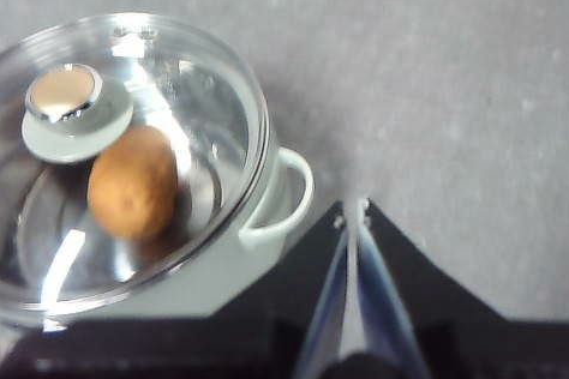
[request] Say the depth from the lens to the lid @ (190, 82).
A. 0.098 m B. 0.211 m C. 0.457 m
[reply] C. 0.457 m
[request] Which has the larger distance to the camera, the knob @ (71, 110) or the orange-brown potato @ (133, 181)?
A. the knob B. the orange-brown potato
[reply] B. the orange-brown potato
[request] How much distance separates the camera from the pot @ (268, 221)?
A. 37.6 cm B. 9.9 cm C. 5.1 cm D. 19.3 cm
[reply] A. 37.6 cm
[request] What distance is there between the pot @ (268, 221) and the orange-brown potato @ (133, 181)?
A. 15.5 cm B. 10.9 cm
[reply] B. 10.9 cm
